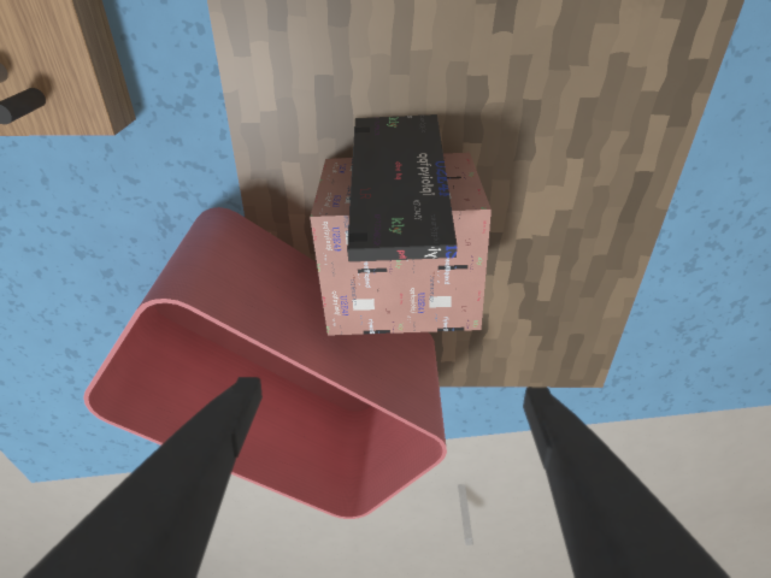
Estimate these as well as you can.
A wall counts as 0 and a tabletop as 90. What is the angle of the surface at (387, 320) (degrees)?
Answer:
90°
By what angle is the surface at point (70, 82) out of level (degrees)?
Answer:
0°
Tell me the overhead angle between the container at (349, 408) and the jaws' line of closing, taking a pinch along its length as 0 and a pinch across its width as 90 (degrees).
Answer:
37°
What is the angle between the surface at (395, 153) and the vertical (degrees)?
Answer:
12°
